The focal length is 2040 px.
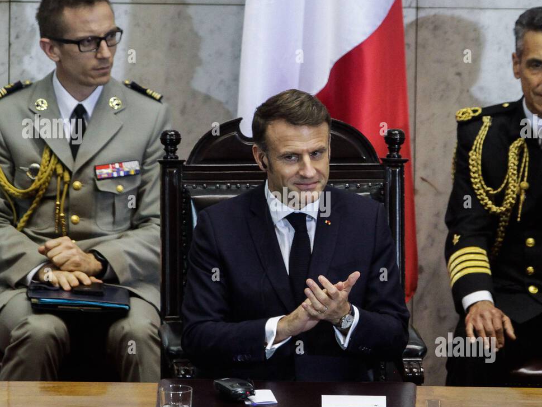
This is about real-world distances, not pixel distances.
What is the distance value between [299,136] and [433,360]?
3380 millimetres

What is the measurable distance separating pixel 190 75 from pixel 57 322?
86.4 inches

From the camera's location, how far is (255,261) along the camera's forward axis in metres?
5.80

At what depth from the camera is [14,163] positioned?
7552 millimetres

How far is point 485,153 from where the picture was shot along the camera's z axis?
298 inches

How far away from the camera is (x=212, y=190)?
6551 mm

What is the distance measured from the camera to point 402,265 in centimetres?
659

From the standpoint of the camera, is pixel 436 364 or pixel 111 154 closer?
pixel 111 154

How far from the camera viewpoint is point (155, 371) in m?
6.87

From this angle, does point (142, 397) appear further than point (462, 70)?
No

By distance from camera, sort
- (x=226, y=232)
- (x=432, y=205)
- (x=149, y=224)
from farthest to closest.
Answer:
1. (x=432, y=205)
2. (x=149, y=224)
3. (x=226, y=232)

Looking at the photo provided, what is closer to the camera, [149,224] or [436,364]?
[149,224]

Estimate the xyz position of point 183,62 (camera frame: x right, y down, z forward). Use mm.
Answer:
(-372, -601, 8710)

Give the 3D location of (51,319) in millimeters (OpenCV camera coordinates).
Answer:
(-726, 383, 6761)

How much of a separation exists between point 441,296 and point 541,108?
174cm

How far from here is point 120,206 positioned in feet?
24.8

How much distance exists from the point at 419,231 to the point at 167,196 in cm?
258

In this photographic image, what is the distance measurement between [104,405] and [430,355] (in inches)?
175

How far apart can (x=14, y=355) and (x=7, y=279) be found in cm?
51

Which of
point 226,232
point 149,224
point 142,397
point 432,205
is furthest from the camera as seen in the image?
point 432,205

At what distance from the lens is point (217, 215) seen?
235 inches

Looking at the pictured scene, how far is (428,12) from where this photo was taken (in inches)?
341

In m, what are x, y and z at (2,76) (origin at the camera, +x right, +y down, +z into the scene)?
(-1.13, -0.53, 8.61)
